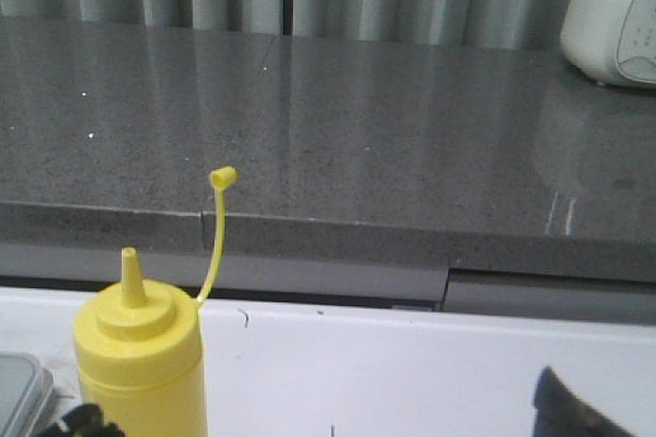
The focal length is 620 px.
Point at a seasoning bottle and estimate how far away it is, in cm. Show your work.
Position in the image: (138, 337)
Opposite edges: (76, 357), (202, 366)
Size in the image = √((202 − 76)² + (366 − 357)²) = 126 px
Actual size ≈ 6.0 cm
Depth = focal length × actual size ÷ size in the image = 620 × 6.0 ÷ 126 = 29.5 cm
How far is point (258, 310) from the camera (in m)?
0.588
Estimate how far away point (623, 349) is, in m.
0.565
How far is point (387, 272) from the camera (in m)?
0.582
